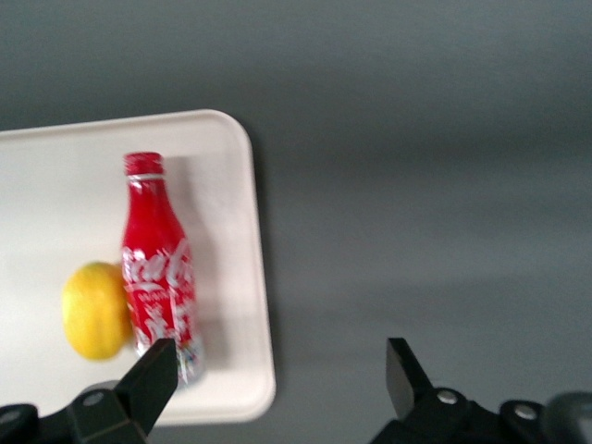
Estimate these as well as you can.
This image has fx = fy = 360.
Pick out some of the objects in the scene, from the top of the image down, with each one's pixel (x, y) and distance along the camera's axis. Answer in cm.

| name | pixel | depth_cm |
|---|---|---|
| white plastic tray | [64, 198] | 31.1 |
| red coca-cola bottle | [157, 269] | 26.1 |
| yellow lemon | [96, 321] | 26.8 |

